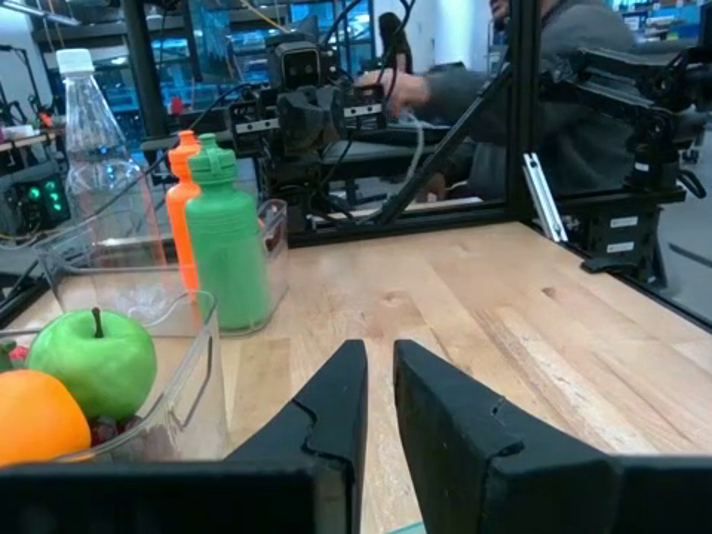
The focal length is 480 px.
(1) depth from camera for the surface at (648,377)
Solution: 0.396 m
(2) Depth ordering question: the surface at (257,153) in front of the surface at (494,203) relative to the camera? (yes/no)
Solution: yes
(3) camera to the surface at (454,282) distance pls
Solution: 0.605 m
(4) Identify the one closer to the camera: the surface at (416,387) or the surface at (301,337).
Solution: the surface at (416,387)
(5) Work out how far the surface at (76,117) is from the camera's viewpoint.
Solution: 0.473 m
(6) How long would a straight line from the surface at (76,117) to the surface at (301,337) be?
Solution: 0.322 m
